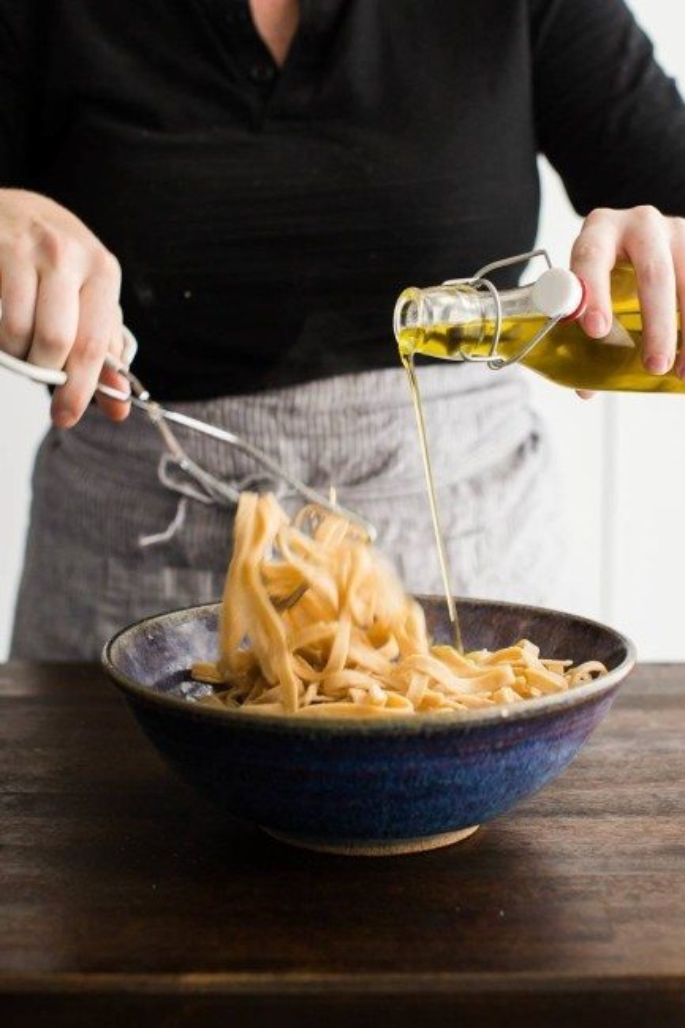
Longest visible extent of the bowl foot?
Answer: The overall length of the bowl foot works out to 120 mm.
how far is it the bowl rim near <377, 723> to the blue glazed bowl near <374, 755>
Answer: Straight-line distance, the bowl rim near <377, 723> to the blue glazed bowl near <374, 755>: 20 mm.
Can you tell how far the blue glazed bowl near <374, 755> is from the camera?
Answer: The distance from the camera to the blue glazed bowl near <374, 755> is 1079 mm.
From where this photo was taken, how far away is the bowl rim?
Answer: The z-distance from the camera to the bowl rim is 1070 mm.
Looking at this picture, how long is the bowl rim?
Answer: Based on the photo, the length of the bowl rim is estimated at 270 mm.
